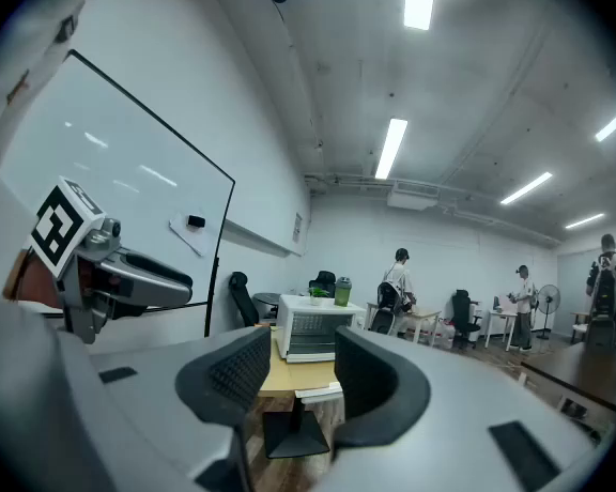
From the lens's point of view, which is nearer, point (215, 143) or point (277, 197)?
point (215, 143)

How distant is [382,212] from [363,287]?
1.80 m

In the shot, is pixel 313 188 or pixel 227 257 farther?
pixel 313 188

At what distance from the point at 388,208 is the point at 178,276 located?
13.451 feet

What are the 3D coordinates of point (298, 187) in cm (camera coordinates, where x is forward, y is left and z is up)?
(300.1, 17.2, 112.8)

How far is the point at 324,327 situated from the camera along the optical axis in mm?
973

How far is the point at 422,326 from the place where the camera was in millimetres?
2696

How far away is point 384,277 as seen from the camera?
2.27 m

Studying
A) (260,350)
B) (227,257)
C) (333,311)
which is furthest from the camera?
(227,257)

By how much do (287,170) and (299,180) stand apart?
2.202ft

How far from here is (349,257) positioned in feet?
11.85

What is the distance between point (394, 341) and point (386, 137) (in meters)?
2.27

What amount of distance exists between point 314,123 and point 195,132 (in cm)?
160.4

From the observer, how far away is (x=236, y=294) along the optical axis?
4.838 ft

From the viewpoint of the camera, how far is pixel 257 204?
5.668 ft

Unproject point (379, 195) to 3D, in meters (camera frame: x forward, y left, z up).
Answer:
(3.638, -1.723, 1.228)

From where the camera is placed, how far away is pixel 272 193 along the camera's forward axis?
2031 mm

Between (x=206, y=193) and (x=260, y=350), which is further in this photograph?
(x=206, y=193)

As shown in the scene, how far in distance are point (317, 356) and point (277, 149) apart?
2302mm

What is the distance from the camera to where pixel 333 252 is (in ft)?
12.17

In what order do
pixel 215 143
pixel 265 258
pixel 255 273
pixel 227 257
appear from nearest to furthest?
pixel 215 143 < pixel 227 257 < pixel 255 273 < pixel 265 258

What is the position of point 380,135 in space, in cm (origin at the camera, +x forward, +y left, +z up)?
(207.8, -111.5, 169.3)

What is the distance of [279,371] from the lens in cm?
57.4
